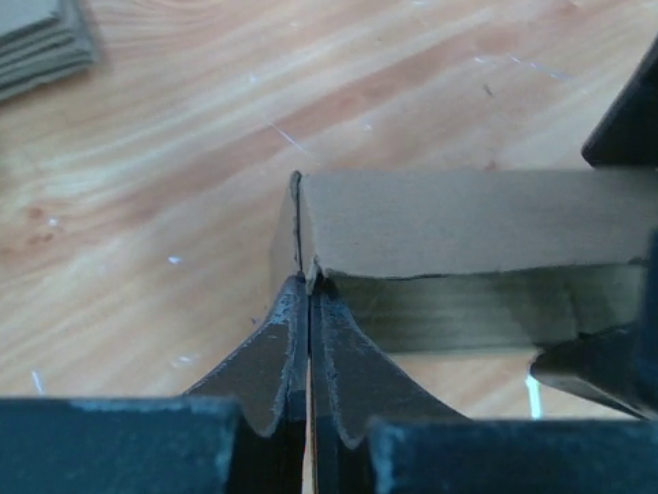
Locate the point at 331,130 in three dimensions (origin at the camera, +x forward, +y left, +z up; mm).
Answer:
(265, -1, 53)

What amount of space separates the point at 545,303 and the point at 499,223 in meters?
0.056

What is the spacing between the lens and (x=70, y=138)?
244 millimetres

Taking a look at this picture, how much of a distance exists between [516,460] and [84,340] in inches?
8.77

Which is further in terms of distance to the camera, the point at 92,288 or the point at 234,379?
the point at 92,288

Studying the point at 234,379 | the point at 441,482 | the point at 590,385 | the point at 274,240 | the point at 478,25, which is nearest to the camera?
the point at 441,482

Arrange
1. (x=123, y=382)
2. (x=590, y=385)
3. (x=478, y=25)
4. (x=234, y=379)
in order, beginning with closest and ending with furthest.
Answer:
(x=234, y=379), (x=590, y=385), (x=123, y=382), (x=478, y=25)

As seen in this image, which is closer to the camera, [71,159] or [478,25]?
[71,159]

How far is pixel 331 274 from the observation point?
5.10 inches

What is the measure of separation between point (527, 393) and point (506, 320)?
84 mm

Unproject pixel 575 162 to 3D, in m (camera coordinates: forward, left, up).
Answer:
(0.283, -0.118, 0.041)

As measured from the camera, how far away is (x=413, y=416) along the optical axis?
2.89 inches

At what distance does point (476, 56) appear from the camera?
28.7 cm

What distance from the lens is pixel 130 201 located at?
0.243 metres

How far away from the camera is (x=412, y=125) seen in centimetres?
27.3

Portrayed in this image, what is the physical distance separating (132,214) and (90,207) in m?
0.017

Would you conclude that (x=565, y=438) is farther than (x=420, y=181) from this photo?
No

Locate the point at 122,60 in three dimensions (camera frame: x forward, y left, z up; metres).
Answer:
(0.256, 0.092, 0.082)

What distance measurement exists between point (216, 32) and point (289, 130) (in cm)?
5.8

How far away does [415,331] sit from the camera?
0.171m

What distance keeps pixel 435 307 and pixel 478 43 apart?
17.0cm

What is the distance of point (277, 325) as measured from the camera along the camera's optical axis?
0.109 metres

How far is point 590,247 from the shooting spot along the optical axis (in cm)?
14.5
